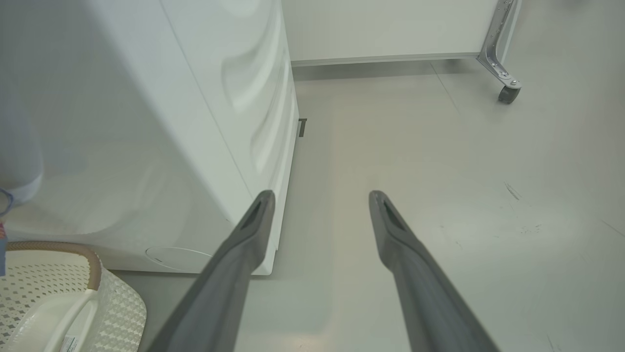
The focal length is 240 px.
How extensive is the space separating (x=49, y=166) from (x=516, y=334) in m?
0.53

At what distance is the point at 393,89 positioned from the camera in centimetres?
76.1

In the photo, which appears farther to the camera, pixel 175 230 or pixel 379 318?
pixel 379 318

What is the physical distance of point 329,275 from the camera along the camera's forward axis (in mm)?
388

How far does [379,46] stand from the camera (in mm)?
713

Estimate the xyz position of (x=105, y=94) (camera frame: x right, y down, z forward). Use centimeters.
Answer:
(-11.2, -5.6, 13.4)

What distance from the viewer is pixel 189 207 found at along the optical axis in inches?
8.79

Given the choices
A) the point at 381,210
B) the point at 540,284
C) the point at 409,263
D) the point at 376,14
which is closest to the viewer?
the point at 409,263

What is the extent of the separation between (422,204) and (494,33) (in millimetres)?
609

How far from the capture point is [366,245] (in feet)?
1.36

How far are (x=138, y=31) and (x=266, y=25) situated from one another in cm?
29.9

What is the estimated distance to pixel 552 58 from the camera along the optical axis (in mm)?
798

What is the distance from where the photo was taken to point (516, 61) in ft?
2.64

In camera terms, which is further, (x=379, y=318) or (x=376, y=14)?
(x=376, y=14)

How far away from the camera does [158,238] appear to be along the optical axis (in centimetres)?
28.0

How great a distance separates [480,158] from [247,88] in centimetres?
50.9

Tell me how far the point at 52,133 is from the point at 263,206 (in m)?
0.17

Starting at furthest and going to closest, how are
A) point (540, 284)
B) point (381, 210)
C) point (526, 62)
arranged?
point (526, 62) > point (540, 284) > point (381, 210)

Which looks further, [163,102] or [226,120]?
[226,120]

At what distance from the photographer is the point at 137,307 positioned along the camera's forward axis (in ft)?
1.13

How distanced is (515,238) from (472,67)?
2.290 feet

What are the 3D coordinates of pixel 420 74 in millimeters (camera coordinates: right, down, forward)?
(386, -413, 812)

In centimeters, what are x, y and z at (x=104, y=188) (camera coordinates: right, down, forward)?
(-17.2, -0.6, 20.7)
